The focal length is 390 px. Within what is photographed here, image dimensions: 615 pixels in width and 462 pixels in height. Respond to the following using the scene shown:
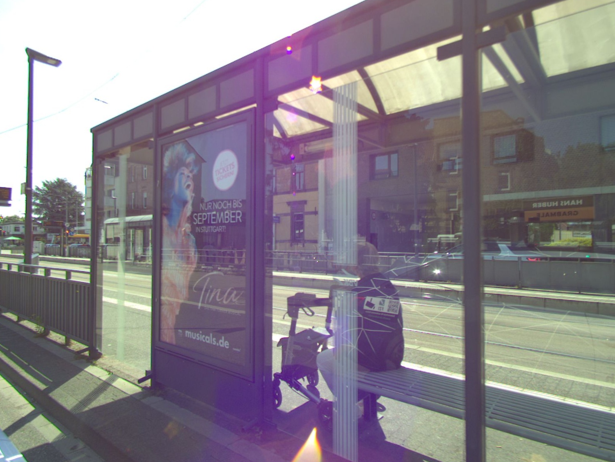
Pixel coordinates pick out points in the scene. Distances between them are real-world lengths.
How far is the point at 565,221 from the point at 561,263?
25.8 metres

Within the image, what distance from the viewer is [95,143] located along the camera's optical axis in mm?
4341

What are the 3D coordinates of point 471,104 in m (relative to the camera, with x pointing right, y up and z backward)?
(0.74, 0.55, -1.78)

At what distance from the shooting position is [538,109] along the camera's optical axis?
3188 millimetres

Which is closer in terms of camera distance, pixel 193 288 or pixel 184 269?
pixel 193 288

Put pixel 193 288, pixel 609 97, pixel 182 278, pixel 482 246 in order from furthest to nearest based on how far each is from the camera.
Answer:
pixel 182 278
pixel 193 288
pixel 609 97
pixel 482 246

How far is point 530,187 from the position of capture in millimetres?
20078

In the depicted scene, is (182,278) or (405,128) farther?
(182,278)

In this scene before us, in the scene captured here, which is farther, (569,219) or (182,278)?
(569,219)

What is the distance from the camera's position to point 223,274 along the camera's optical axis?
16989mm

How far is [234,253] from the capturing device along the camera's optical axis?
2006 centimetres

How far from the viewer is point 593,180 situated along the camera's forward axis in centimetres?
1848

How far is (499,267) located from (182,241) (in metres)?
11.2

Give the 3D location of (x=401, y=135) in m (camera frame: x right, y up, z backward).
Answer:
(0.94, 0.93, -3.93)

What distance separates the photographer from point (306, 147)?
236 centimetres

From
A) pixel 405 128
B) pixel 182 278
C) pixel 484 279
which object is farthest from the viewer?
pixel 182 278

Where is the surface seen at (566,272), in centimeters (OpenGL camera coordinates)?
(707, -110, -1098)

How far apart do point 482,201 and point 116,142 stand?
3680 millimetres

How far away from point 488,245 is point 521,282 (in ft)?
37.4

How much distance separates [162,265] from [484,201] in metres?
25.2

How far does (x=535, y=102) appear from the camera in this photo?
3338 millimetres

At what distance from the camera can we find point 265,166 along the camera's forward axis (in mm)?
2613

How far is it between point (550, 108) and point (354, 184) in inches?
79.1
